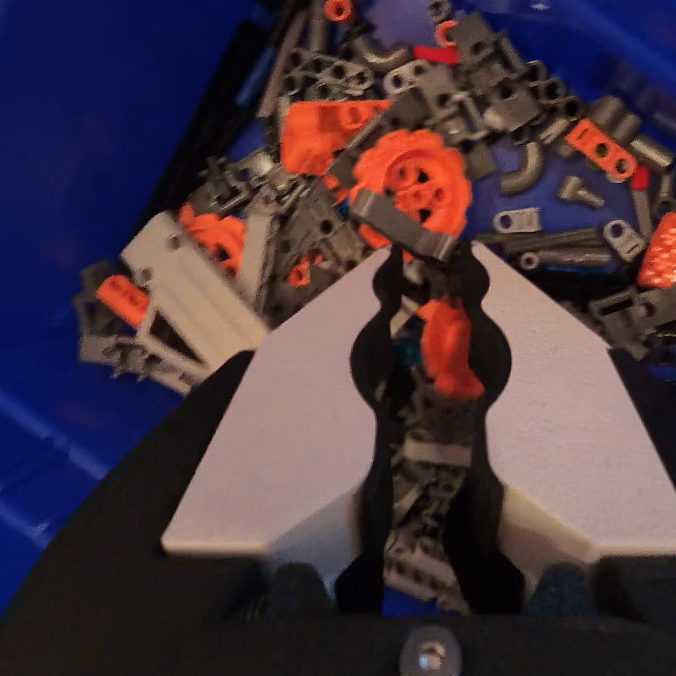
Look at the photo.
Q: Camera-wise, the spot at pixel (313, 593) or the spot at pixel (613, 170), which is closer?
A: the spot at pixel (313, 593)
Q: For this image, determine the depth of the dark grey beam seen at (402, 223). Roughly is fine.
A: roughly 14 cm
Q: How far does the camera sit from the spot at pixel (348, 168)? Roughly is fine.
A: roughly 17 cm
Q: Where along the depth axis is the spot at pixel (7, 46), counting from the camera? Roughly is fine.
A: roughly 14 cm
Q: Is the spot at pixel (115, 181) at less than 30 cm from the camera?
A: yes
